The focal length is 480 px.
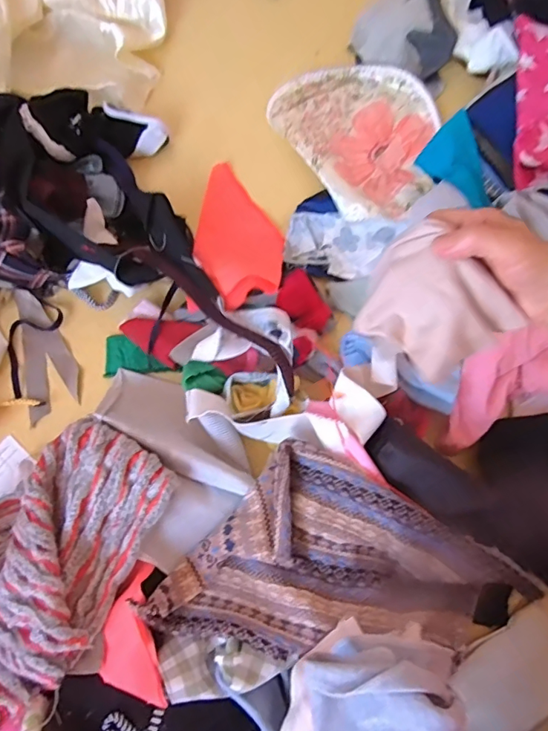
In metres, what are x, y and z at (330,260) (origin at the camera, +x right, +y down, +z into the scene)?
(0.075, -0.137, 0.633)

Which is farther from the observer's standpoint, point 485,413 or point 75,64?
point 75,64

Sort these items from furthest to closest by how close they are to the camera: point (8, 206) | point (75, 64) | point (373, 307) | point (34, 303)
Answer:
point (75, 64) → point (34, 303) → point (8, 206) → point (373, 307)

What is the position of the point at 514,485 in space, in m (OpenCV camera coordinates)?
(0.273, 0.136, 0.537)

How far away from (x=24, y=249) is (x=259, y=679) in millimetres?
544

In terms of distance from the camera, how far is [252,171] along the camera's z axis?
2.249 ft

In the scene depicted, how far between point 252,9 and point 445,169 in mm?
411

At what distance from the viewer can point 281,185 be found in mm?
676

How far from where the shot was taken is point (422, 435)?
1.832ft

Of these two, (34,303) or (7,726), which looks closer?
(7,726)

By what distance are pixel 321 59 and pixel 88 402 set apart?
598mm

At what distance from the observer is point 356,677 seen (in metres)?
0.302

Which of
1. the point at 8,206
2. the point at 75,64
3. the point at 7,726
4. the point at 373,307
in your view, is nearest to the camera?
the point at 373,307

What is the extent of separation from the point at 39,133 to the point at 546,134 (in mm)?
606

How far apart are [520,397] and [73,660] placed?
0.545 metres

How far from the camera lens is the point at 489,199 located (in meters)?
0.572

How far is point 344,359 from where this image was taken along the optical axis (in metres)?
0.580

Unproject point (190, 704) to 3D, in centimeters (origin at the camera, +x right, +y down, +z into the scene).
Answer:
(-7.8, 31.7, 44.2)

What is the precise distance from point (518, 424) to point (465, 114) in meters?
0.371

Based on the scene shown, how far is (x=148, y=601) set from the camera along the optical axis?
0.457 m

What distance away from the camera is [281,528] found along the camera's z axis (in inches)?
18.96

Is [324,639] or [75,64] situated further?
[75,64]

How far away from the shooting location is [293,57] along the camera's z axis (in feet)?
2.371
